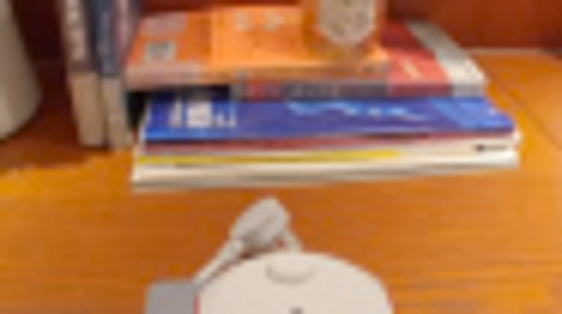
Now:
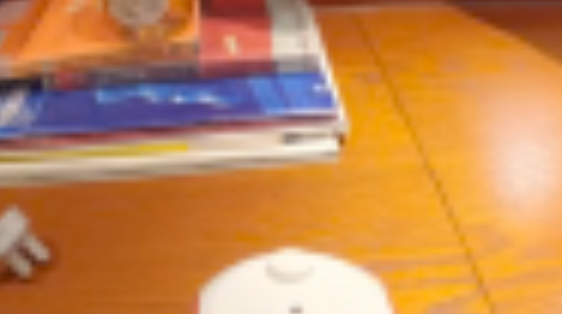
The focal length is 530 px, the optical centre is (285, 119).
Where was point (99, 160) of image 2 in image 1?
[315, 163]
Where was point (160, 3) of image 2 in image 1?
[366, 23]
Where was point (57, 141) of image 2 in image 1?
[268, 146]
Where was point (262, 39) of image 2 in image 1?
[434, 67]
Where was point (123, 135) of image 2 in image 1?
[335, 142]
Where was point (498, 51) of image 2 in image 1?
out of view
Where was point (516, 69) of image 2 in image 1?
out of view
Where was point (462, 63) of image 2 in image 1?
out of view
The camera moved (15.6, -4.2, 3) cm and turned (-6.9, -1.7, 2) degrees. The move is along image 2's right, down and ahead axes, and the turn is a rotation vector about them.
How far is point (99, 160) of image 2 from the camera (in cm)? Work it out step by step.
Match in image 1: (315, 163)
Lens distortion: too large to triangulate
Depth by eye: about 34.0 cm
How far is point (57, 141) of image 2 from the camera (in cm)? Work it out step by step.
Match in image 1: (268, 146)
Lens distortion: too large to triangulate
Depth by eye: about 34.4 cm
